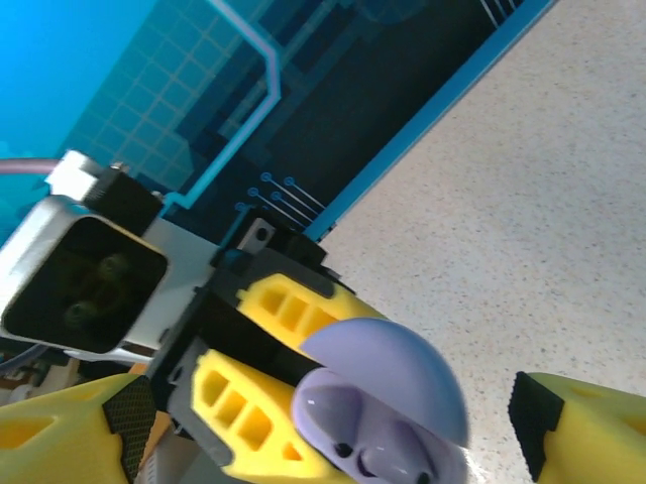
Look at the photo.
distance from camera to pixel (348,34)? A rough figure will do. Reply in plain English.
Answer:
Maybe 0.61 meters.
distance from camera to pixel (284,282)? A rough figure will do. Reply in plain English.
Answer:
Maybe 0.14 meters.
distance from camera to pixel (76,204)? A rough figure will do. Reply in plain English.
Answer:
Maybe 0.12 meters.
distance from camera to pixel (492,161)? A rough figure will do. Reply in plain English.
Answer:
Maybe 0.54 meters.
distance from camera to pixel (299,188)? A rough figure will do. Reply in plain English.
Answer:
Maybe 0.74 meters.
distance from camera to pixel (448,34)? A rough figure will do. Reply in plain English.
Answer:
Maybe 0.65 meters.
